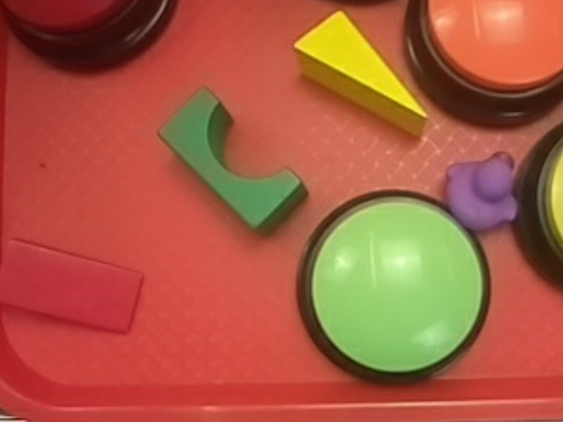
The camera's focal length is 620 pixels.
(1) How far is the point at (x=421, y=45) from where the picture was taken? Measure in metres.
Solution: around 0.278 m
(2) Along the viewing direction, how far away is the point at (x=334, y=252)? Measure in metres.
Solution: around 0.256 m
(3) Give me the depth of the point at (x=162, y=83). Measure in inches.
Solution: around 12.2 in
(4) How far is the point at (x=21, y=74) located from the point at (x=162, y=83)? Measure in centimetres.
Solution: around 7.0 cm
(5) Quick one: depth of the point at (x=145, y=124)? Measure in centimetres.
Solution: around 30.8 cm
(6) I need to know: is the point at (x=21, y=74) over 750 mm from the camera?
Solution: no
